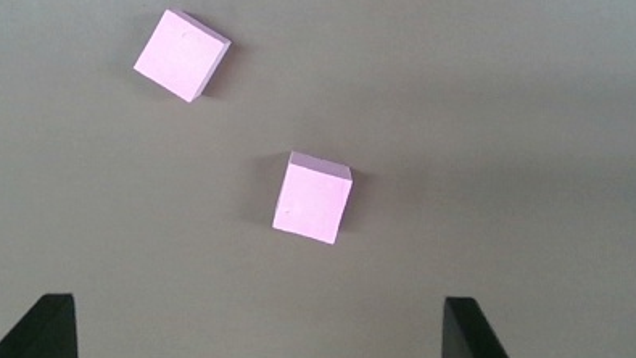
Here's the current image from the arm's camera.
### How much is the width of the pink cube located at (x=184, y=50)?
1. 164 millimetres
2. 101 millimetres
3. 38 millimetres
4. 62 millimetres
4

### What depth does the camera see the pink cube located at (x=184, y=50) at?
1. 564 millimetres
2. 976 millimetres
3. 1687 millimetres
1

